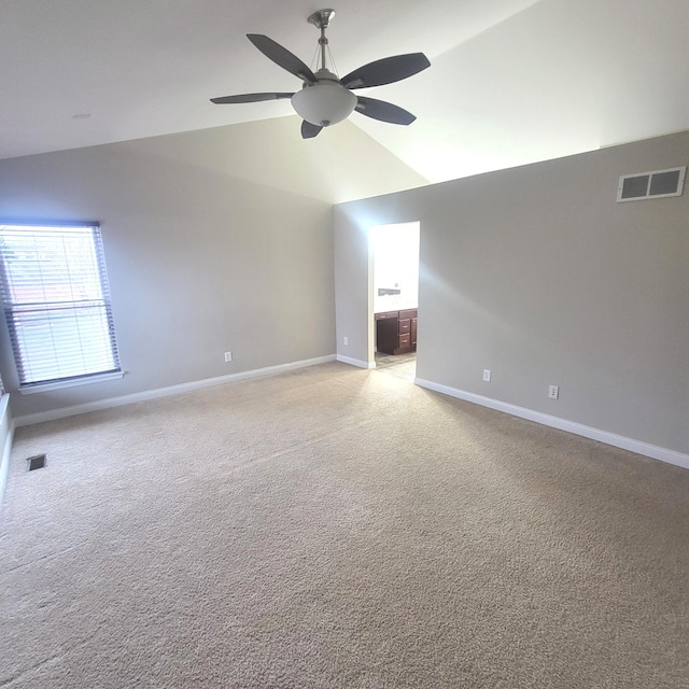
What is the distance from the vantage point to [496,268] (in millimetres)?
3564

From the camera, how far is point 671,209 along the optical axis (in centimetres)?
254

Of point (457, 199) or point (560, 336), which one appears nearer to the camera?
point (560, 336)

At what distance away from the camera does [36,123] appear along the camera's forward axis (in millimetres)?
2369

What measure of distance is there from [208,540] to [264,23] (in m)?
2.80

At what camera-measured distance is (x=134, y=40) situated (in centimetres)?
163

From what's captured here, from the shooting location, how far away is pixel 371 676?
4.42 feet

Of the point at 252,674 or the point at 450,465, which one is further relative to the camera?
the point at 450,465

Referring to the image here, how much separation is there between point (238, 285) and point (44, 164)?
210 centimetres

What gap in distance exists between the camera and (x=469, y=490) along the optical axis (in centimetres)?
245

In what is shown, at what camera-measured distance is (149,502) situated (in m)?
2.41

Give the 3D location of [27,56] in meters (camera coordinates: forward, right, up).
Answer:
(1.53, -1.32, 1.20)

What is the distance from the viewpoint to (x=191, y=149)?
4.03m

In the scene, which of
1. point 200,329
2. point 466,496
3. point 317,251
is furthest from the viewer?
point 317,251

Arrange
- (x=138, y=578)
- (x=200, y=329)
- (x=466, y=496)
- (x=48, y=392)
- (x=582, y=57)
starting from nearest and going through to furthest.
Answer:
1. (x=138, y=578)
2. (x=466, y=496)
3. (x=582, y=57)
4. (x=48, y=392)
5. (x=200, y=329)

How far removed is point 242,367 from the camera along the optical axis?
16.0ft

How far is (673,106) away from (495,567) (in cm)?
392

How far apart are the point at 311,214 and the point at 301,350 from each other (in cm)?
193

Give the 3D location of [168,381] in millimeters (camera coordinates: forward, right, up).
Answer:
(4344, -2076, -438)

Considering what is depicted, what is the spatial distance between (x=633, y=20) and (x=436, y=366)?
3.17 m

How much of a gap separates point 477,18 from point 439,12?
0.49 meters

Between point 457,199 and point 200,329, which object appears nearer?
point 457,199

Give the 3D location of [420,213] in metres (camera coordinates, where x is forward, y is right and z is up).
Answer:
(4.16, 0.86, 1.48)
